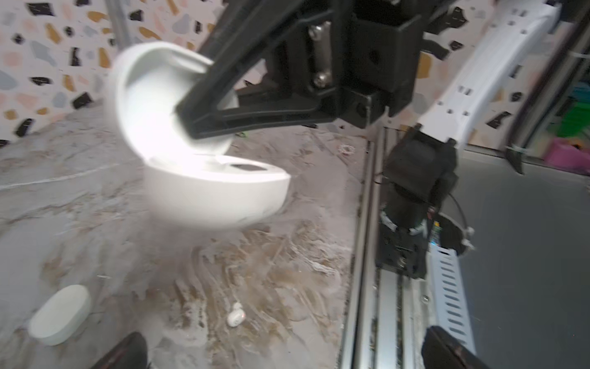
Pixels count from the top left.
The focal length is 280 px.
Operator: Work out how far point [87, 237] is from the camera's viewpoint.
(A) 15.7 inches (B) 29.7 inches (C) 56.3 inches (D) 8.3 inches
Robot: (A) 15.7 inches
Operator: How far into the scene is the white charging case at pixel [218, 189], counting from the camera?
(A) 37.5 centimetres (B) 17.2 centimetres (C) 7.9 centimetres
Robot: (C) 7.9 centimetres
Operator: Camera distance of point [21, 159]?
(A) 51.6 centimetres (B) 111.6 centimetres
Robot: (A) 51.6 centimetres
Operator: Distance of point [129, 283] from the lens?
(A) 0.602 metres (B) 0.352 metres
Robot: (B) 0.352 metres
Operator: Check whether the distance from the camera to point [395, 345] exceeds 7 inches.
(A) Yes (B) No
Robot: (A) Yes
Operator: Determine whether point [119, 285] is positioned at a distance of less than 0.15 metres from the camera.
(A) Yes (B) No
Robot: (B) No
